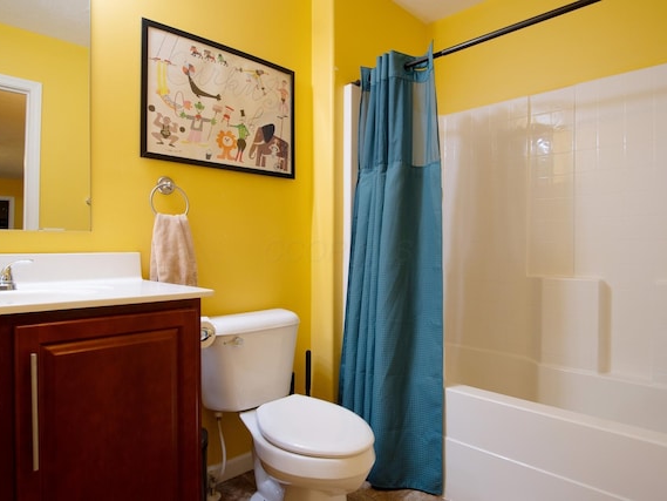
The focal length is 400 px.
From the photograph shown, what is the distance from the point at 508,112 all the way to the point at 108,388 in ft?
7.57

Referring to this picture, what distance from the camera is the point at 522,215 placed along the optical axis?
2.22 meters

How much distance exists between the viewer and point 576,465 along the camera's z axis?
132 centimetres

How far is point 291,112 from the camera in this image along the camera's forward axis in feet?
6.57

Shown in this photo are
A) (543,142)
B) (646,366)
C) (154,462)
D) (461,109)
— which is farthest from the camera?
(461,109)

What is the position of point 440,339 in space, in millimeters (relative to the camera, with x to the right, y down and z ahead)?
(442, 369, 1659)

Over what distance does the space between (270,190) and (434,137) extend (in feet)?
2.61

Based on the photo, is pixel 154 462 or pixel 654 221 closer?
pixel 154 462

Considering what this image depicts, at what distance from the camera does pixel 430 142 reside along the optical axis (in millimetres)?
1714

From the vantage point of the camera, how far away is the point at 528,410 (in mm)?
1429

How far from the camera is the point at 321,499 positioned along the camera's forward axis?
1.32 metres

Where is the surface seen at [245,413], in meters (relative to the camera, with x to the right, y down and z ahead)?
(-0.34, 0.63, 1.56)

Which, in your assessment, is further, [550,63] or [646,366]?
[550,63]

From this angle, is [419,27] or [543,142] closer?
[543,142]

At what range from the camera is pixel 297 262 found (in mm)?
2055

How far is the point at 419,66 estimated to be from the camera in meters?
1.81

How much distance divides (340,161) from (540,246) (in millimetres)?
1184

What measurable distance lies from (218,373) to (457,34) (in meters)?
2.45

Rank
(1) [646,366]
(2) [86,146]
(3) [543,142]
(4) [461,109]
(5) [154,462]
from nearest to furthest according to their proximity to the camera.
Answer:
(5) [154,462]
(2) [86,146]
(1) [646,366]
(3) [543,142]
(4) [461,109]

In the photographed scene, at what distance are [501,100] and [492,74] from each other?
0.57 feet

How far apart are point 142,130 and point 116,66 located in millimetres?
238

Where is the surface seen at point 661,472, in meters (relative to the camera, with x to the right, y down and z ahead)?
(0.97, 0.65, 1.18)

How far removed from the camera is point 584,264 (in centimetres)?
203
